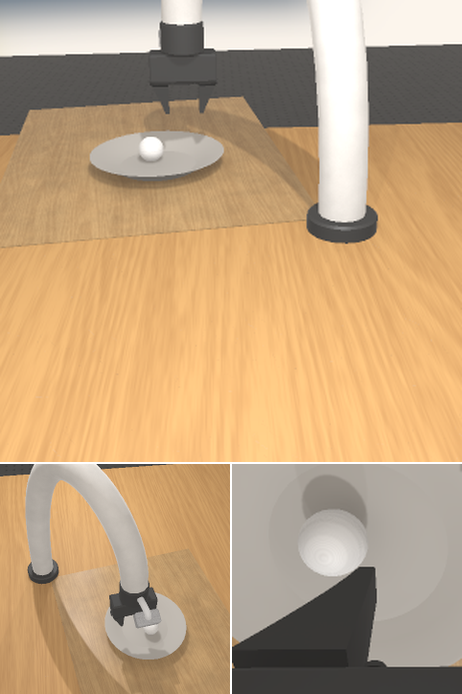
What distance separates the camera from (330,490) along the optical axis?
6.72 inches

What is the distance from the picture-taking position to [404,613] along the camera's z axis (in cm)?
20.8

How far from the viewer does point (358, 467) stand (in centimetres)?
15.9

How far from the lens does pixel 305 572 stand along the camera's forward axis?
208mm

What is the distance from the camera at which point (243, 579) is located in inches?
8.34
